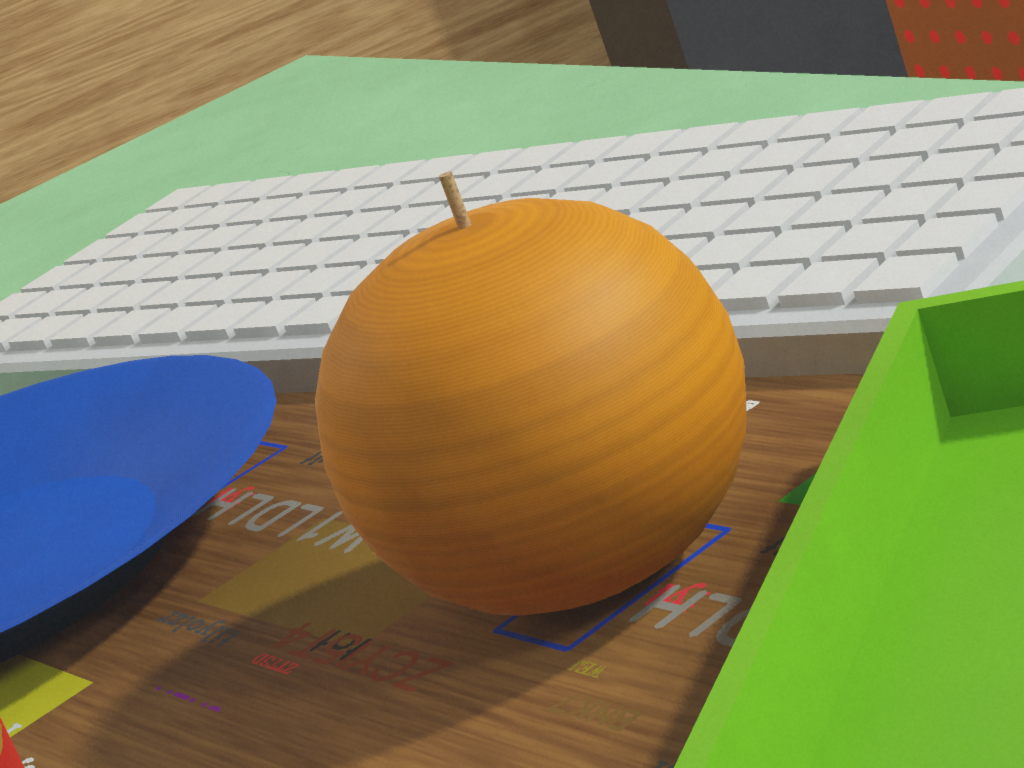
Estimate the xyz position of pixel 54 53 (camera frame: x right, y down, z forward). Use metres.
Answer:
(-0.607, -0.439, 3.164)

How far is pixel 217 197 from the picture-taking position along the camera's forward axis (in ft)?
2.468

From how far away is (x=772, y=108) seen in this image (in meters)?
0.695

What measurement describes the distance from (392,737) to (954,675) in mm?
104

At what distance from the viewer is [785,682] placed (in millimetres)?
353

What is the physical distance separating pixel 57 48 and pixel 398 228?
102.71 inches

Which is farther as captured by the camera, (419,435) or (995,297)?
(995,297)

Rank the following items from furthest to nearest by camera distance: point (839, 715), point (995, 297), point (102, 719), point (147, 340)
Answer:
point (147, 340), point (102, 719), point (995, 297), point (839, 715)

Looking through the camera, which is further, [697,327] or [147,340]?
[147,340]

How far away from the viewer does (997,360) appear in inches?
17.39

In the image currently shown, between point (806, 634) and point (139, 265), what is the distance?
15.17 inches

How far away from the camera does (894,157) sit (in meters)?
0.566

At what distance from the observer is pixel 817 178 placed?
56.8 centimetres

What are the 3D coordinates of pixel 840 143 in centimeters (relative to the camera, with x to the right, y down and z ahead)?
(8.1, -5.9, 58.6)

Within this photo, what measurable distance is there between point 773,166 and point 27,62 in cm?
268.8

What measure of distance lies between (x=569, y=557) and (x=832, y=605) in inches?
2.01

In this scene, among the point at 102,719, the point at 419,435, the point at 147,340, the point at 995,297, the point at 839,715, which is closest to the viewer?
the point at 839,715

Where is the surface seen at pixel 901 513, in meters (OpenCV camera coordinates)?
(0.068, 0.023, 0.415)

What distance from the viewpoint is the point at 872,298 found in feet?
1.615

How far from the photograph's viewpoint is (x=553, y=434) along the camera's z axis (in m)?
0.397

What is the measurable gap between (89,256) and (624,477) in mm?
373

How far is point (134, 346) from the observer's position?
64.5cm

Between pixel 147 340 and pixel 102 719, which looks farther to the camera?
pixel 147 340
